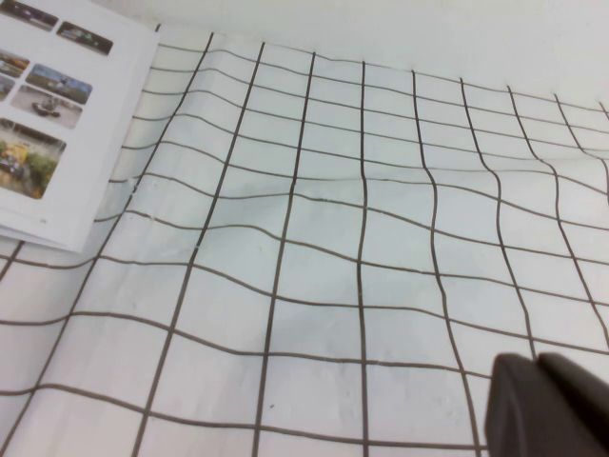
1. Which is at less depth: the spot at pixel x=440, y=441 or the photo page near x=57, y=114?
The spot at pixel x=440, y=441
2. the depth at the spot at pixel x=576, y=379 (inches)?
~4.0 in
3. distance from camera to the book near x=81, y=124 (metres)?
~0.370 m
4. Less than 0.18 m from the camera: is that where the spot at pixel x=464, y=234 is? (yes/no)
No
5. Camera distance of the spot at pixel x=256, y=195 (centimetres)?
~37.3 cm
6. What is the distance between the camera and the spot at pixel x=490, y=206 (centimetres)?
~40.6 cm
